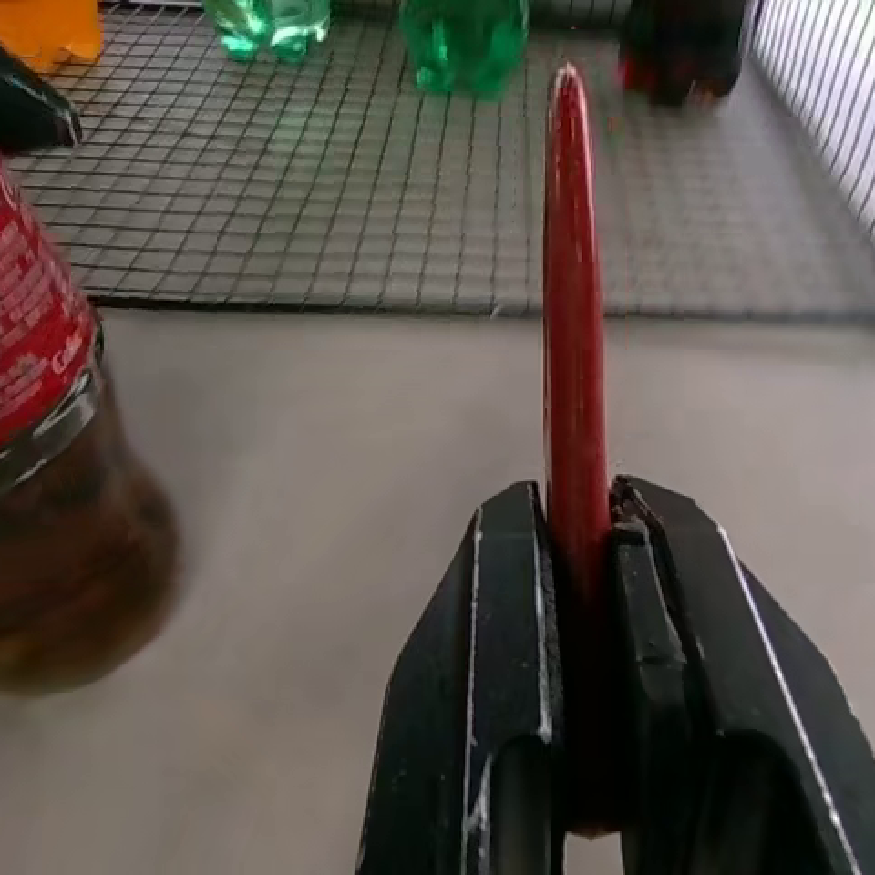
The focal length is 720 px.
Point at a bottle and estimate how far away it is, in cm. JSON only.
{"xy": [465, 44], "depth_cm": 31.3}
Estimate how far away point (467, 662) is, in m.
0.062
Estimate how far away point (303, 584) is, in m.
0.177
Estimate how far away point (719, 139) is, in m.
0.362
